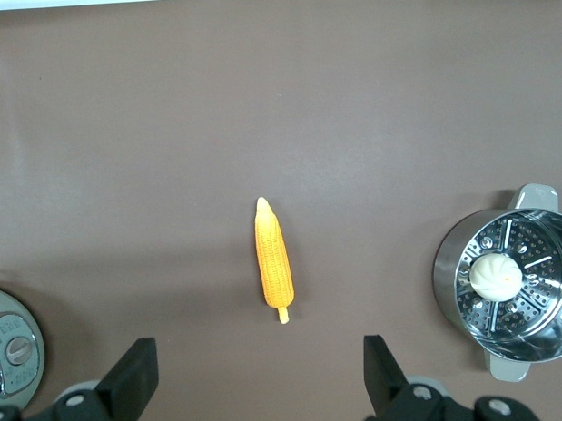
> Estimate the camera's range to point (445,52). I need it in cm. Roughly is fine. Reply in plain English.
Maybe 58 cm.
> Estimate the camera's range to point (558,380). I need it in cm. Roughly is fine. Reply in plain English.
Maybe 60 cm.
> Estimate the camera's range to point (134,376). I need it in cm. Roughly is fine. Reply in plain English.
Maybe 13 cm.
> Estimate the camera's range to point (360,340). I need it in cm. Roughly is fine. Reply in plain English.
Maybe 60 cm.
> Estimate the camera's range to point (423,361). I need it in cm. Roughly is fine. Reply in plain English.
Maybe 60 cm.
> Estimate the camera's range to point (35,298). I need it in cm. Roughly is fine. Reply in plain English.
Maybe 60 cm.
